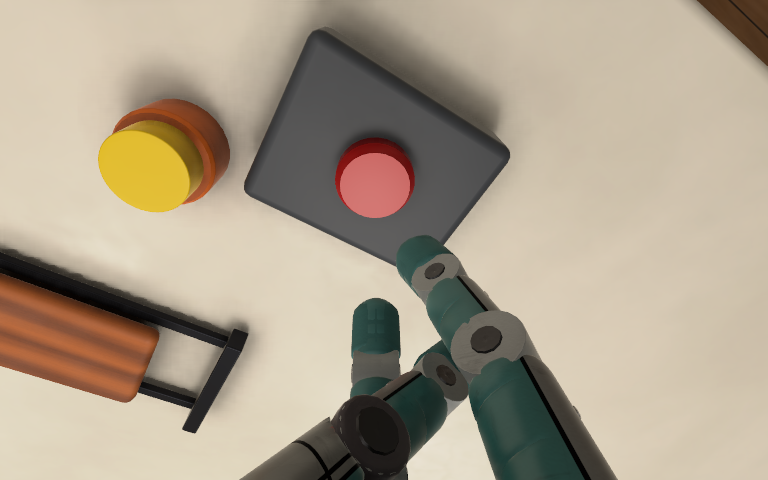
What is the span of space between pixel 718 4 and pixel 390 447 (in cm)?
150.4

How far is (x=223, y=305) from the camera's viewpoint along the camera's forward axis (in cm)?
38.1

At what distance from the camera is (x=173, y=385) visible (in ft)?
1.438

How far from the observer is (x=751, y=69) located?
0.918 ft

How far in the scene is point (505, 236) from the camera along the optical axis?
13.66 inches

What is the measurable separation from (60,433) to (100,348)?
228 millimetres

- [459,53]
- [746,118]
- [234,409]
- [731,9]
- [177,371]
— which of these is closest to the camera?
[459,53]

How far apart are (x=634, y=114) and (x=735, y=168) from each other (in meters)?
0.107

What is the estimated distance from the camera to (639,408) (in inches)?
18.75

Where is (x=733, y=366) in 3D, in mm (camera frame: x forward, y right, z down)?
(441, 396, 143)

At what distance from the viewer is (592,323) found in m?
0.403

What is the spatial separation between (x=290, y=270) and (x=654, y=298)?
14.11 inches

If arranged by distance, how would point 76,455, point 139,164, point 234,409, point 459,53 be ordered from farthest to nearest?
point 76,455 → point 234,409 → point 459,53 → point 139,164

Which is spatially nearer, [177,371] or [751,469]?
[177,371]

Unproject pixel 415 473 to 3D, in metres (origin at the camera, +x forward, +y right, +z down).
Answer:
(0.540, 0.044, 0.324)

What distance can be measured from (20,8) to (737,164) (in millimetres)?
534

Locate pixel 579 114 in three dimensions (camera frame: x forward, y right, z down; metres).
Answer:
(0.293, 0.148, -0.095)

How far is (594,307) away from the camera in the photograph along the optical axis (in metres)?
0.392

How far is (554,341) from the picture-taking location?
41.5cm

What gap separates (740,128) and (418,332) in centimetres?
31.9

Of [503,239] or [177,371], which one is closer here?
[503,239]

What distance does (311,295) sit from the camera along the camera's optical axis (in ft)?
1.236

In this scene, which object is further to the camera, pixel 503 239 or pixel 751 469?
pixel 751 469
